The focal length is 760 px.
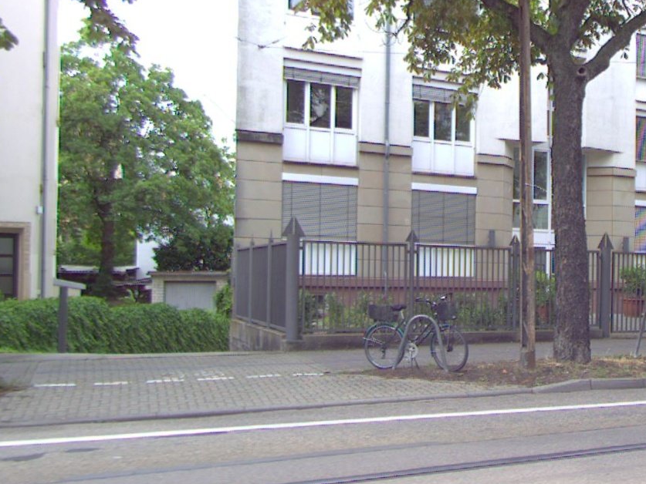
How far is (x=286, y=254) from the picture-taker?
14.7 meters

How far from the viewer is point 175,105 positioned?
41.0 m

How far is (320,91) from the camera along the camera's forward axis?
25.2 m

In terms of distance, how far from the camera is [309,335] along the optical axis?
14726 millimetres

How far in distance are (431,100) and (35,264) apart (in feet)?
46.4

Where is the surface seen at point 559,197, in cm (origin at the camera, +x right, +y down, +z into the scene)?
(381, -69, 1183)

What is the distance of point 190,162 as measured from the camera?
36781 millimetres

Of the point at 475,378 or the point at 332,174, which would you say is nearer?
the point at 475,378

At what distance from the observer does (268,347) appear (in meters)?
14.1

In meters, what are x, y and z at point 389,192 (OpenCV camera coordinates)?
(1.92, -1.37, 21.75)

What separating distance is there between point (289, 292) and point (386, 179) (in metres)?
7.84

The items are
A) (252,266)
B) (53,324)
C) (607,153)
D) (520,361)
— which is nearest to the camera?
(520,361)

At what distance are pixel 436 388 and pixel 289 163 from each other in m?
11.6

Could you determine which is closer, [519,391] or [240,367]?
[519,391]

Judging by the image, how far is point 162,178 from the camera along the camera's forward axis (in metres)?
35.3

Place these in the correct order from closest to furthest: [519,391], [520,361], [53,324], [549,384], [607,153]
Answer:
1. [519,391]
2. [549,384]
3. [520,361]
4. [53,324]
5. [607,153]

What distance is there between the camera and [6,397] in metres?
9.80

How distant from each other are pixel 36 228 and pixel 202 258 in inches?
590

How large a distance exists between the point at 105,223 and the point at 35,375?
97.9ft

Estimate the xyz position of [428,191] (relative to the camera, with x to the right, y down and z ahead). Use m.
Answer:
(3.11, -1.42, 22.14)

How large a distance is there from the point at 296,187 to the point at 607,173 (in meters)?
10.5

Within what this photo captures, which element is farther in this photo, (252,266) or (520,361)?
(252,266)

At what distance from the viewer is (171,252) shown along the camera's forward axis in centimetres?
3968
